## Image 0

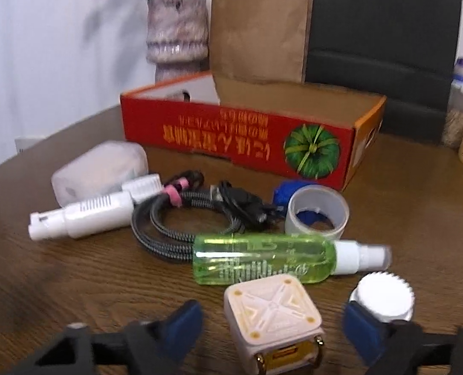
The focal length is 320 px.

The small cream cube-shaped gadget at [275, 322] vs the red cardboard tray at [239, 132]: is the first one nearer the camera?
Yes.

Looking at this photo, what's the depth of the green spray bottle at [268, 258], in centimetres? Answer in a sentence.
The green spray bottle at [268, 258] has a depth from the camera of 18.5 cm.

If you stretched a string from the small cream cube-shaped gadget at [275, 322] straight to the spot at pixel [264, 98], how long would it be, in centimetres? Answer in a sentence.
A string stretched from the small cream cube-shaped gadget at [275, 322] to the spot at pixel [264, 98] would measure 48.2 cm.

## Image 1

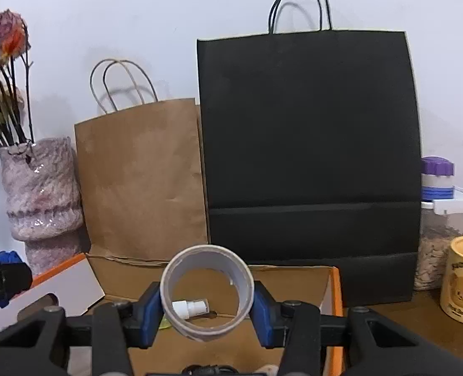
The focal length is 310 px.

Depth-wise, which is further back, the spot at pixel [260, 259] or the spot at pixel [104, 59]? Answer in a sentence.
Looking at the spot at pixel [260, 259] and the spot at pixel [104, 59], the one further back is the spot at pixel [104, 59].

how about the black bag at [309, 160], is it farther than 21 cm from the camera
Yes.

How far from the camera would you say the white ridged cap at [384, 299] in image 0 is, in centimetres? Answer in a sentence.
The white ridged cap at [384, 299] in image 0 appears at a camera distance of 16.3 cm.

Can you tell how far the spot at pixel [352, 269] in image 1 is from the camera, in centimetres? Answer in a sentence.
The estimated depth of the spot at pixel [352, 269] in image 1 from the camera is 33.9 cm.

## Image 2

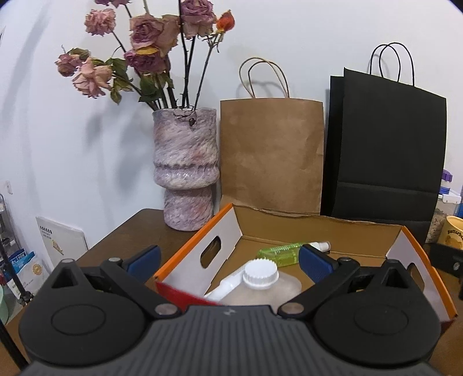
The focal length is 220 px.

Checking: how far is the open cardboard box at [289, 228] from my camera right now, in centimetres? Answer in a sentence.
From the lens, the open cardboard box at [289, 228] is about 36.8 cm away.

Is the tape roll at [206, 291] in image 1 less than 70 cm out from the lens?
Yes.

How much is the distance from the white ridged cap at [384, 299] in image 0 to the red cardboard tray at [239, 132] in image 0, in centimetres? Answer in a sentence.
Measured point to point, the white ridged cap at [384, 299] in image 0 and the red cardboard tray at [239, 132] in image 0 are 23.8 cm apart.

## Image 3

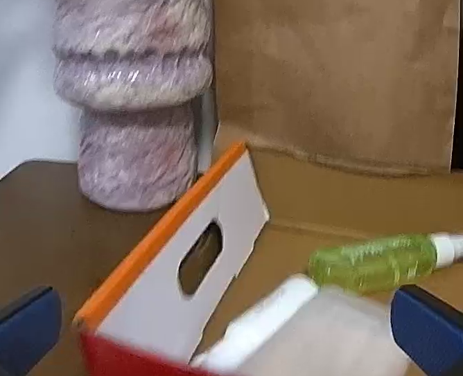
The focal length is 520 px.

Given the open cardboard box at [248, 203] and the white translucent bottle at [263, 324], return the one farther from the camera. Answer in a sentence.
Comparing how far the open cardboard box at [248, 203] and the white translucent bottle at [263, 324] are from the camera, the farther is the open cardboard box.

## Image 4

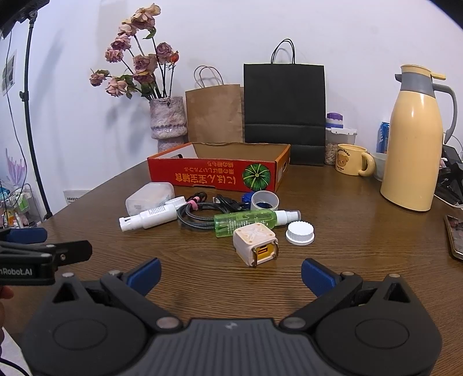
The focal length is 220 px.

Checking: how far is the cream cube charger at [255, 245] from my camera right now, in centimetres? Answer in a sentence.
From where the picture was taken, the cream cube charger at [255, 245] is about 23.7 cm away.

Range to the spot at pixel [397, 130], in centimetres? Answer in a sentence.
The estimated depth of the spot at pixel [397, 130] from the camera is 32.1 cm.

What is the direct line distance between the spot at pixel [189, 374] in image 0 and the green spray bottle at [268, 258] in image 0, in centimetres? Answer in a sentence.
A string stretched from the spot at pixel [189, 374] in image 0 to the green spray bottle at [268, 258] in image 0 would measure 8.3 cm.

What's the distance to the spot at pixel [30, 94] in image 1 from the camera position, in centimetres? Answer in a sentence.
The distance from the camera to the spot at pixel [30, 94] in image 1 is 48.9 cm.

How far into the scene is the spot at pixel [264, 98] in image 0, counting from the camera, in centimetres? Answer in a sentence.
The spot at pixel [264, 98] in image 0 is at a depth of 56.1 cm.

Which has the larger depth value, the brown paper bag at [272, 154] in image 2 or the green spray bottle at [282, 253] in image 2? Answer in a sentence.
In terms of distance to the camera, between the brown paper bag at [272, 154] in image 2 and the green spray bottle at [282, 253] in image 2 the larger belongs to the brown paper bag.

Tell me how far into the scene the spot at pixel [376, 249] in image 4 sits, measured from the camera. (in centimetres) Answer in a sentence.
Along the camera's viewing axis, the spot at pixel [376, 249] in image 4 is 25.3 cm out.

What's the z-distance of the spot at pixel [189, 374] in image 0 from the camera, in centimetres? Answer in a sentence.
Measured from the camera, the spot at pixel [189, 374] in image 0 is 14.3 cm away.

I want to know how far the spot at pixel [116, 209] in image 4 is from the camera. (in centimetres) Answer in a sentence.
The spot at pixel [116, 209] in image 4 has a depth from the camera of 41.5 cm.

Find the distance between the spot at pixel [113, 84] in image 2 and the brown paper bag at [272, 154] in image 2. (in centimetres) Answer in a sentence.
The real-world distance between the spot at pixel [113, 84] in image 2 and the brown paper bag at [272, 154] in image 2 is approximately 32.3 cm.

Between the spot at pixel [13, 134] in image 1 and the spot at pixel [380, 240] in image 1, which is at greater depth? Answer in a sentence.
Ranking the spot at pixel [13, 134] in image 1 and the spot at pixel [380, 240] in image 1 by depth, the farther comes out as the spot at pixel [13, 134] in image 1.

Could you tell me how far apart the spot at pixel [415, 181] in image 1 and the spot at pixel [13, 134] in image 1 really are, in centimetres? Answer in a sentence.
The straight-line distance between the spot at pixel [415, 181] in image 1 and the spot at pixel [13, 134] in image 1 is 57.4 cm.

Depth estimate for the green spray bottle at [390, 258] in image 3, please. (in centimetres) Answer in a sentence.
The estimated depth of the green spray bottle at [390, 258] in image 3 from the camera is 32.9 cm.

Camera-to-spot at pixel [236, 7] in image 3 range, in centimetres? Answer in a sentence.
The distance between the lens and the spot at pixel [236, 7] in image 3 is 41.2 cm.

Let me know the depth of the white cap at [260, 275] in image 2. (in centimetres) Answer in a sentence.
Looking through the camera, the white cap at [260, 275] in image 2 is about 21.9 cm away.

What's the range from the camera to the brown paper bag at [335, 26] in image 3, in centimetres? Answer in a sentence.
The distance between the camera and the brown paper bag at [335, 26] in image 3 comes out to 38.7 cm.

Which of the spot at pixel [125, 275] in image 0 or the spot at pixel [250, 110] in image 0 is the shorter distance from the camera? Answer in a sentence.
Measured from the camera, the closer of the spot at pixel [125, 275] in image 0 and the spot at pixel [250, 110] in image 0 is the spot at pixel [125, 275] in image 0.

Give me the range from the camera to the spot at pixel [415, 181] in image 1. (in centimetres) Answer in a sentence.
Seen from the camera, the spot at pixel [415, 181] in image 1 lies at a depth of 31.3 cm.

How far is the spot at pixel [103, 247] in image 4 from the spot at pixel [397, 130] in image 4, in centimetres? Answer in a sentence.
In the real scene, the spot at pixel [103, 247] in image 4 and the spot at pixel [397, 130] in image 4 are separated by 58.4 cm, point to point.

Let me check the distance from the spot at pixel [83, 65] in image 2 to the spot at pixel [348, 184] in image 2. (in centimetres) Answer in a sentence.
A straight line from the spot at pixel [83, 65] in image 2 to the spot at pixel [348, 184] in image 2 would be 49.7 cm long.

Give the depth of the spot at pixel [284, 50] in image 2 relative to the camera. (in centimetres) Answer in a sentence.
The spot at pixel [284, 50] in image 2 is at a depth of 37.8 cm.

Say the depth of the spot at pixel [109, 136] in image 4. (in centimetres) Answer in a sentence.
The estimated depth of the spot at pixel [109, 136] in image 4 from the camera is 87.9 cm.

